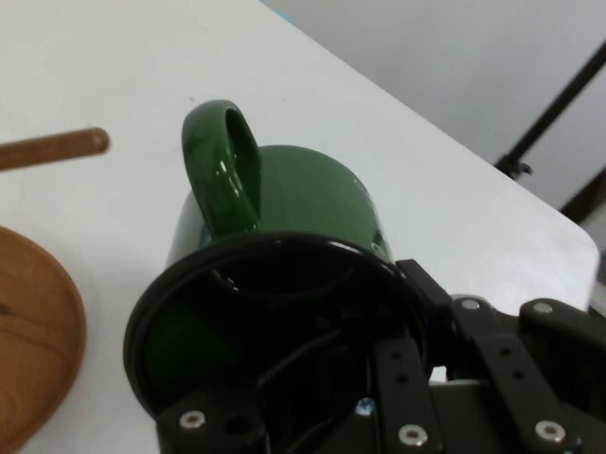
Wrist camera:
Operator: What's the depth of the point at (x=106, y=119) in this frame (mm)? Answer in a sentence.
Robot: The point at (x=106, y=119) has a depth from the camera of 398 millimetres.
Operator: Farther one, the point at (x=418, y=421) or the point at (x=38, y=96)? Answer in a sentence.
Robot: For the point at (x=418, y=421) versus the point at (x=38, y=96), the deeper object is the point at (x=38, y=96).
Operator: the depth at the point at (x=490, y=192) (mm)? Answer in a sentence.
Robot: In camera coordinates, the point at (x=490, y=192) has a depth of 505 millimetres.
Operator: From this vantage point, how far off is the point at (x=591, y=131) (mm)? Answer in a sentence.
Robot: The point at (x=591, y=131) appears at a camera distance of 857 millimetres.
